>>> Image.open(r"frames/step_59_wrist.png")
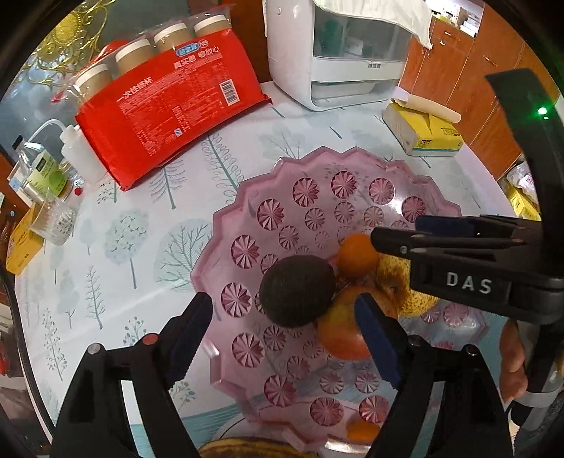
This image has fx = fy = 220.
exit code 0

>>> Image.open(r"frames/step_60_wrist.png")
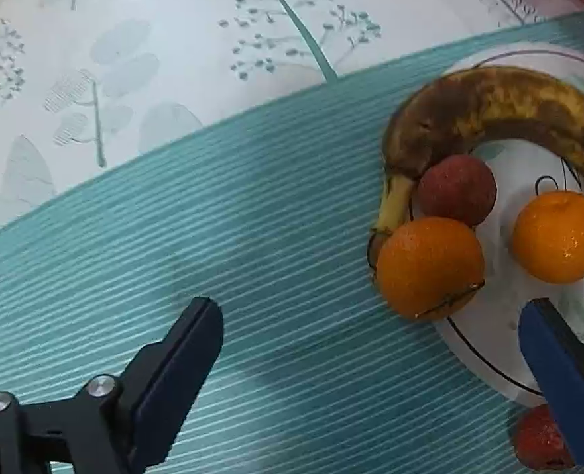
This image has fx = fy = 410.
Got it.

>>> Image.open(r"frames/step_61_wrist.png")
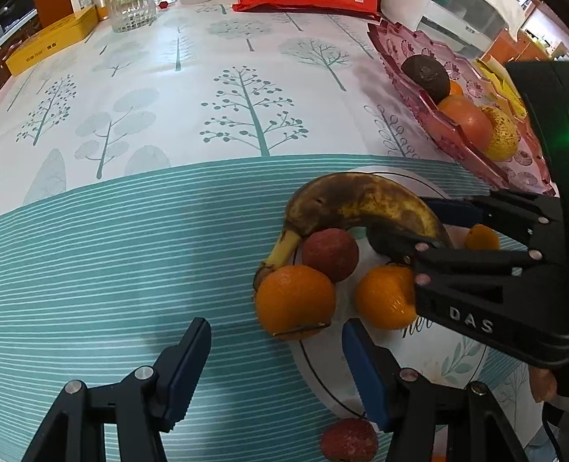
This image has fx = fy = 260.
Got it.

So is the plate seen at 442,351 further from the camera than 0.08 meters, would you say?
yep
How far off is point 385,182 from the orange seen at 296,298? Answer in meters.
0.097
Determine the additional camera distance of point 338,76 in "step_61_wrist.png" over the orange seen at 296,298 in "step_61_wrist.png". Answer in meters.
0.135
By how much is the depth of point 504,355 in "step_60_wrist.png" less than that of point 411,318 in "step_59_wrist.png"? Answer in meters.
0.038
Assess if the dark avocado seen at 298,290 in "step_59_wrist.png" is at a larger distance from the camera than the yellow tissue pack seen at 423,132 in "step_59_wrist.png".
nope
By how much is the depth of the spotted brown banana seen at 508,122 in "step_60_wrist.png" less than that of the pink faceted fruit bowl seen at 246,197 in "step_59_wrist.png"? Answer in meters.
0.035
